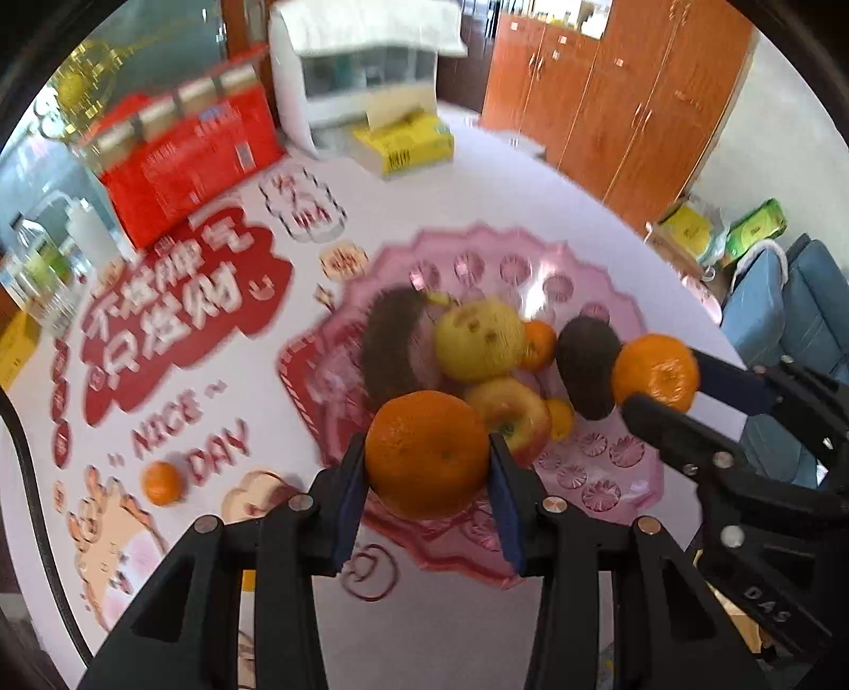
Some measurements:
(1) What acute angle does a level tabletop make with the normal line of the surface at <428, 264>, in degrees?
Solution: approx. 42°
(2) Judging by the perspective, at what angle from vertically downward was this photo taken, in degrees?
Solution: approx. 30°
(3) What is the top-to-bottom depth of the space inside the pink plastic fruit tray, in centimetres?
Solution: approx. 6.3 cm
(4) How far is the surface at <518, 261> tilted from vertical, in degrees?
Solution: approx. 43°
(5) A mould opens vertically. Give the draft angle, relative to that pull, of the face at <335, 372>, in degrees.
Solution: approx. 46°
